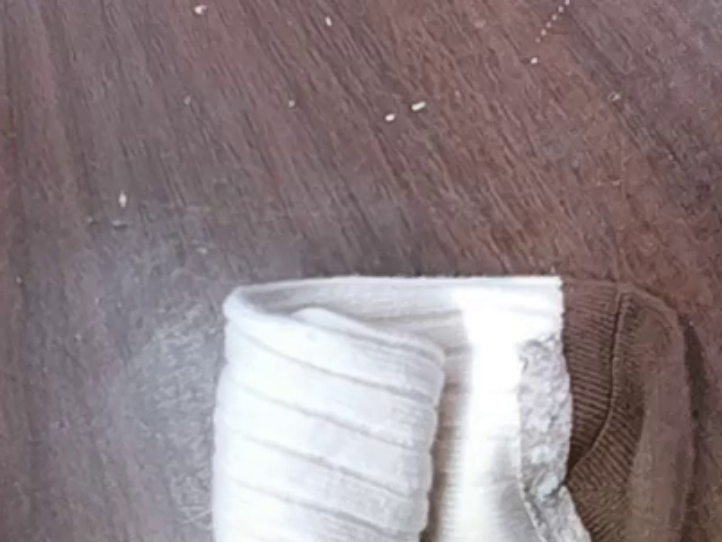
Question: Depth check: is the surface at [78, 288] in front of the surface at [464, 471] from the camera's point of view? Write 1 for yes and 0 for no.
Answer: 0

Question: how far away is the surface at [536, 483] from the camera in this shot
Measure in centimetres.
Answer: approx. 8.9 cm

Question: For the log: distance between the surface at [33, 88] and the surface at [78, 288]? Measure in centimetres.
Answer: approx. 5.8 cm

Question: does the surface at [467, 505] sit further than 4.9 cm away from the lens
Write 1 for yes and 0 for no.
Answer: 1

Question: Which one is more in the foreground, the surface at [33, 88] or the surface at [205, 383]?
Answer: the surface at [205, 383]

